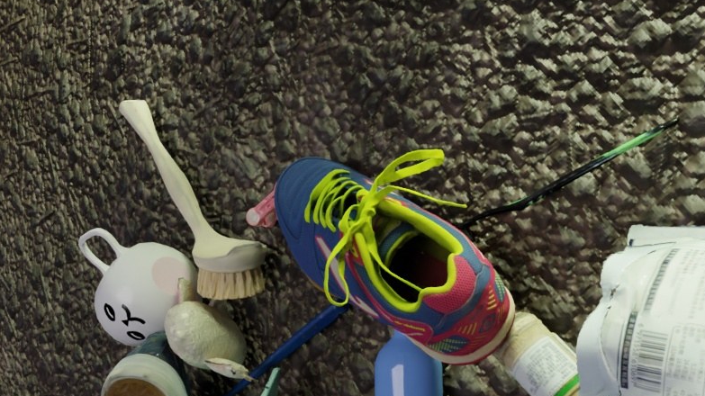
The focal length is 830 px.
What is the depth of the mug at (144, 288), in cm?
73.4
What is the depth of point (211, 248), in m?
0.716
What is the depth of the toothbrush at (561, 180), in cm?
53.7
